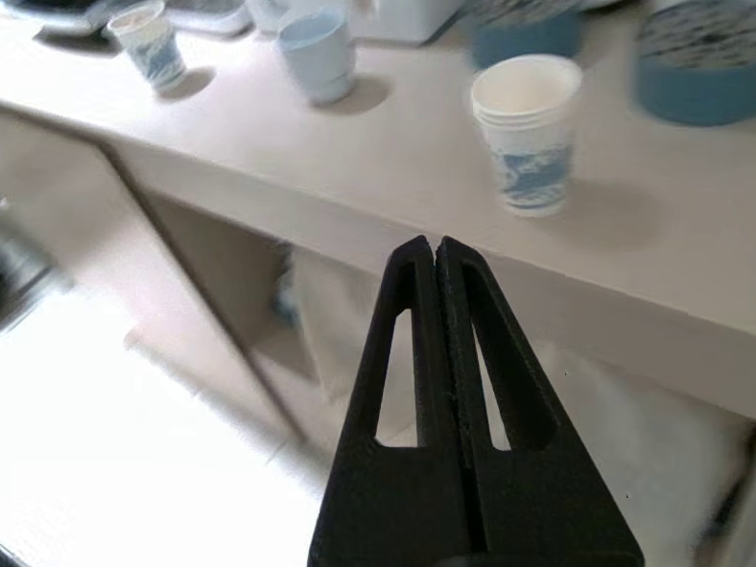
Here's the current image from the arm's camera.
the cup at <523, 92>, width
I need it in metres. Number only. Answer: 0.063
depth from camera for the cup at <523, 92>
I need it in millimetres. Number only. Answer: 439
